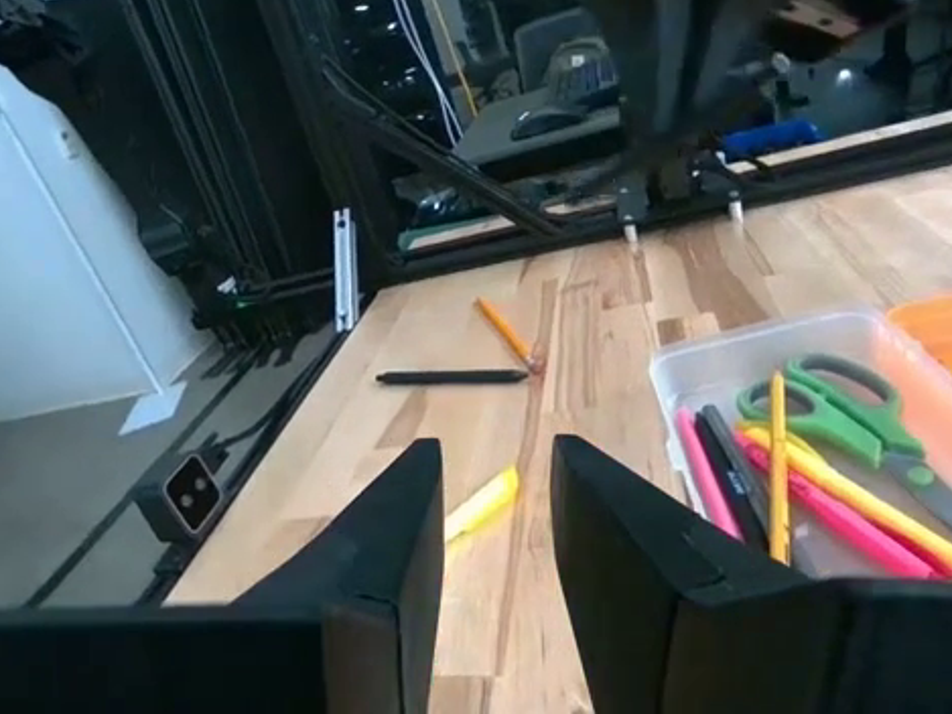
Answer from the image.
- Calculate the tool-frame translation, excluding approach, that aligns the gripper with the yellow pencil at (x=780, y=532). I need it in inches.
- 6 inches to the right, 5 inches down
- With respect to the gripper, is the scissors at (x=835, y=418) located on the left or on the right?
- right
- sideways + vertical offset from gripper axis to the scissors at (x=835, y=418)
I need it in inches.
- 8 inches to the right, 4 inches down
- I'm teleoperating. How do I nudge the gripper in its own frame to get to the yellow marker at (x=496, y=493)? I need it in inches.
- 1 inch to the right, 6 inches down, 10 inches forward
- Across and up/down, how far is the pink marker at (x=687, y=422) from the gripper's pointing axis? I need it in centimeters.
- 14 centimeters to the right, 12 centimeters down
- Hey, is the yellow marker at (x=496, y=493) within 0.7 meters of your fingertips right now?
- yes
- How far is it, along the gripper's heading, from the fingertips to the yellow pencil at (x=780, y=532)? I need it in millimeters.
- 147 millimeters
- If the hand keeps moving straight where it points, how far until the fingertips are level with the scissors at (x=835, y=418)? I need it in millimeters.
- 217 millimeters
